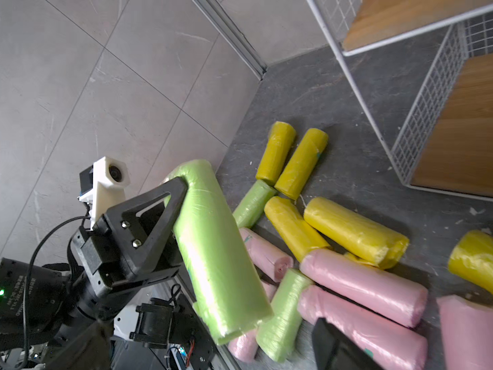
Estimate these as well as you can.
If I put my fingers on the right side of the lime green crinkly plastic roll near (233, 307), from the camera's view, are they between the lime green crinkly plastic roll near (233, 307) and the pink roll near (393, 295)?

yes

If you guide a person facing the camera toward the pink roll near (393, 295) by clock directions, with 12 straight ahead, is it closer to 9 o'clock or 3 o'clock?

9 o'clock

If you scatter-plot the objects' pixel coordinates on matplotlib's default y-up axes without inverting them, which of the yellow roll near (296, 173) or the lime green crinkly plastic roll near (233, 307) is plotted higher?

the lime green crinkly plastic roll

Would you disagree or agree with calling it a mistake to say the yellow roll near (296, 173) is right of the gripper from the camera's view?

disagree

